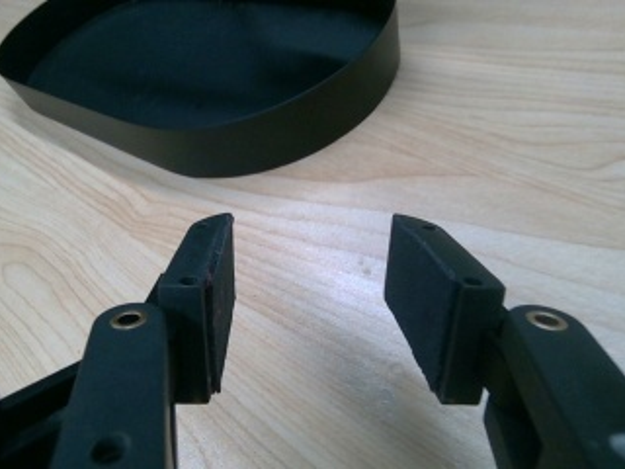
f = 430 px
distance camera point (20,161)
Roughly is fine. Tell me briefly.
Close to 24 cm.
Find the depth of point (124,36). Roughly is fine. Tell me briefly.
About 31 cm from the camera.
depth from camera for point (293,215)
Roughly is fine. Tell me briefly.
Maybe 17 cm.
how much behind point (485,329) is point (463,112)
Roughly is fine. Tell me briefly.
I'd say 11 cm.
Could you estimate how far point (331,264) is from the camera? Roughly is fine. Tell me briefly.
15 cm.
